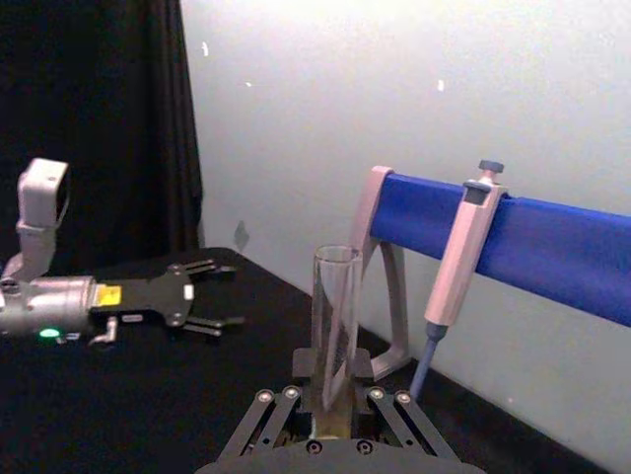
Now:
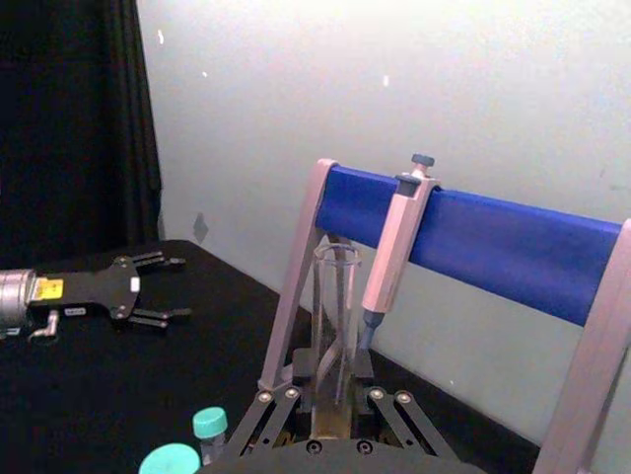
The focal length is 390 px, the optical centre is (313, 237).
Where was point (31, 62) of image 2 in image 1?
[85, 77]
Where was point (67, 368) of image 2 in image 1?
[120, 373]
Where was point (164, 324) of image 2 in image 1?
[217, 332]
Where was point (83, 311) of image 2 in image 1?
[139, 318]
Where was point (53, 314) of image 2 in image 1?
[112, 320]
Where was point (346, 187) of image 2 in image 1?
[402, 195]
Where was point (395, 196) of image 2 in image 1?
[463, 203]
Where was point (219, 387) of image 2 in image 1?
hidden
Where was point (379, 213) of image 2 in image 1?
[440, 222]
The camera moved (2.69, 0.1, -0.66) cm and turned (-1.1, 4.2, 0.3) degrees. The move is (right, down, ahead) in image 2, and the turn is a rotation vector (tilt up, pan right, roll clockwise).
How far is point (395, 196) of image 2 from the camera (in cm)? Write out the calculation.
In image 1: (463, 203)
Lens distortion: small
With the camera's turn undone = (463, 203) rotated by (1.1, -4.2, -0.3) degrees = (431, 196)
Shift in x = 431 − 395 = 36 px
Pixels from centre = 431 − 313 = 118 px
Depth = (focal length × move right − pixels from centre × move ahead) ÷ shift = (390 × 2.69 − 118 × (-0.66)) ÷ 36 = (1049.1 − (-77.88)) ÷ 36 = 1126.98 ÷ 36 = 31.3 cm
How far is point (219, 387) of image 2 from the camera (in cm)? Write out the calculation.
In image 1: hidden, so can't triangulate
Depth by eye ≈ 46.5 cm
